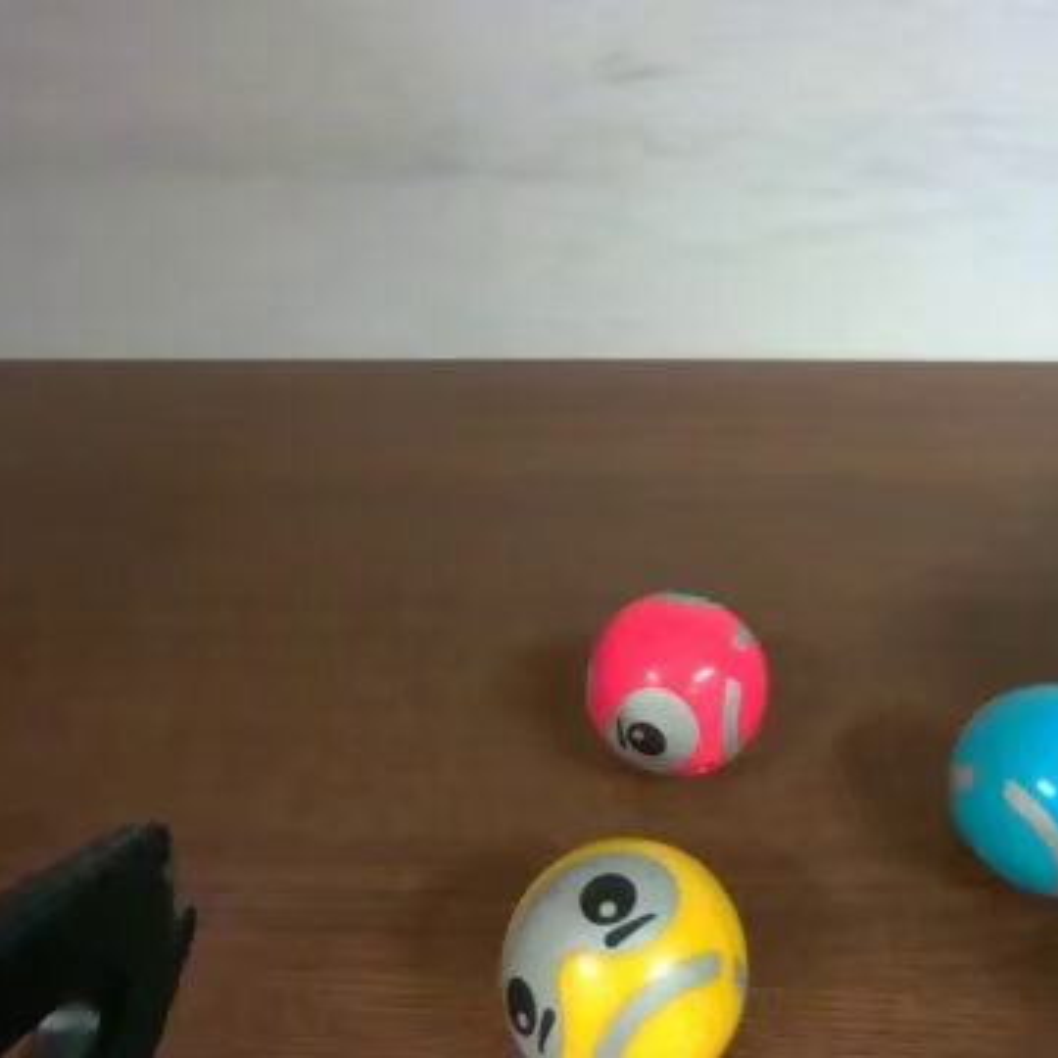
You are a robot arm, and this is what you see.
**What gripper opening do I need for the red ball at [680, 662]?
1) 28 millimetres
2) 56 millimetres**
2

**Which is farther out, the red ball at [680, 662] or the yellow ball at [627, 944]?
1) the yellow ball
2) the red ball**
2

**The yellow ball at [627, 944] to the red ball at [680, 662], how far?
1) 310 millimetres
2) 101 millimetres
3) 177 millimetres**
2

